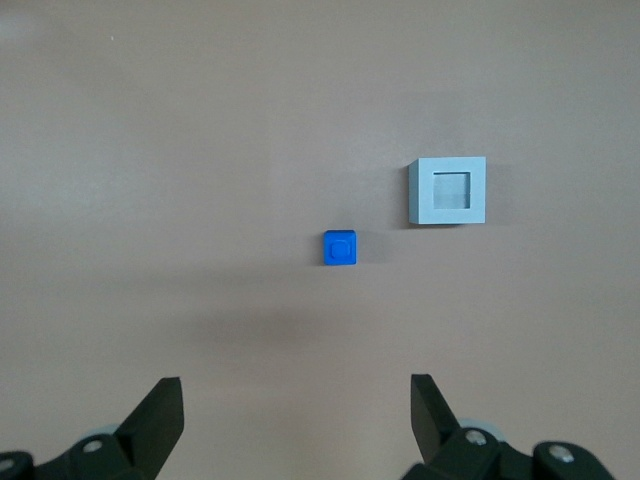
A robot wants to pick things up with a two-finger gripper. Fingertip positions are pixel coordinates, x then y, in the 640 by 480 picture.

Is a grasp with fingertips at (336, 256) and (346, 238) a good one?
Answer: No

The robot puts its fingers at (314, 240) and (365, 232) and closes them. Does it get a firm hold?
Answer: Yes

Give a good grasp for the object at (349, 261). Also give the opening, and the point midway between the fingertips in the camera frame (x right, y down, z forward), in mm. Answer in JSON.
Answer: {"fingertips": [[319, 247], [361, 246]], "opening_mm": 63, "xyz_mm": [23, 9, 571]}

